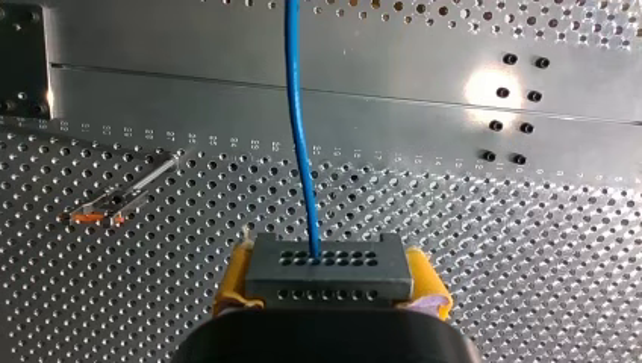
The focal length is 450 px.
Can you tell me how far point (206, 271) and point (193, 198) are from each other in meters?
0.081

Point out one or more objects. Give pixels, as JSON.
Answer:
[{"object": "grey connector", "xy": [329, 265]}]

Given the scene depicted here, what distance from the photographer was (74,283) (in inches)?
19.06

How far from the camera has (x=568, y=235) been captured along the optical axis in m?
0.471

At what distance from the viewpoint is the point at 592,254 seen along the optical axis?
477mm

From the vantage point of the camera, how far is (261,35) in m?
0.410

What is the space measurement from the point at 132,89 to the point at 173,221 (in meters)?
0.133

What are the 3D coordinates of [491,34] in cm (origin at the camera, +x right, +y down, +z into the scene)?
(15.1, -14.4, 41.1)

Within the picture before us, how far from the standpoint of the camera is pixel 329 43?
412 mm

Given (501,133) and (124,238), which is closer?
(501,133)

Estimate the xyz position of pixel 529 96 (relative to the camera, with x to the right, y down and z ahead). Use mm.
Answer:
(192, -92, 427)

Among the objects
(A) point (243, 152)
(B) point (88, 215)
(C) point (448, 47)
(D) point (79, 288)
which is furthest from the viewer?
(D) point (79, 288)

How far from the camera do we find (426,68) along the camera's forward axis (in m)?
0.420

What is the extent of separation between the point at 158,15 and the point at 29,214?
0.778ft

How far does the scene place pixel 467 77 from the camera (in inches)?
16.62

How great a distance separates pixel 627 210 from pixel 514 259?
0.121 m

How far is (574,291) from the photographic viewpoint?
490mm
